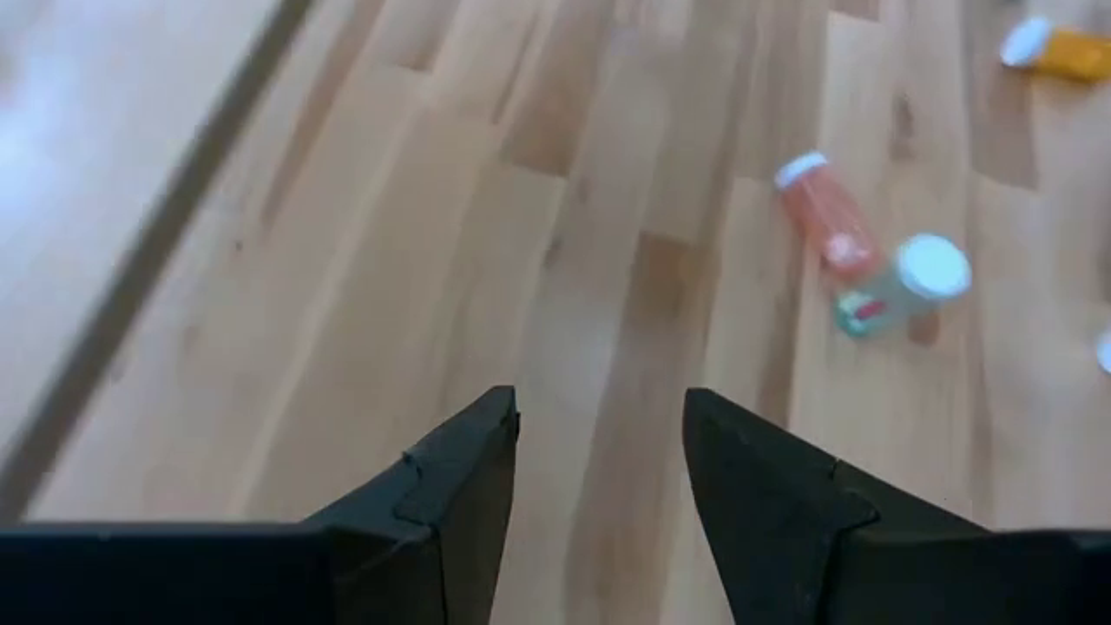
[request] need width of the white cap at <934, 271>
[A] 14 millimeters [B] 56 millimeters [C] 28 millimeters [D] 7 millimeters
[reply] C
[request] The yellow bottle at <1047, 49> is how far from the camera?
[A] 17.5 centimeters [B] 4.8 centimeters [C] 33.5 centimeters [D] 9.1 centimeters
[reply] C
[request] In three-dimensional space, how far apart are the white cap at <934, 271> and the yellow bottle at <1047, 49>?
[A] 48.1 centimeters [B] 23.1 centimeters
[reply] B
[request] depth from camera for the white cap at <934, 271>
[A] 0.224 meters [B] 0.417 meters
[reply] A
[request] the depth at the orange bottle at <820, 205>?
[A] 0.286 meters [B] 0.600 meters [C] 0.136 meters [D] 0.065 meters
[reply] A
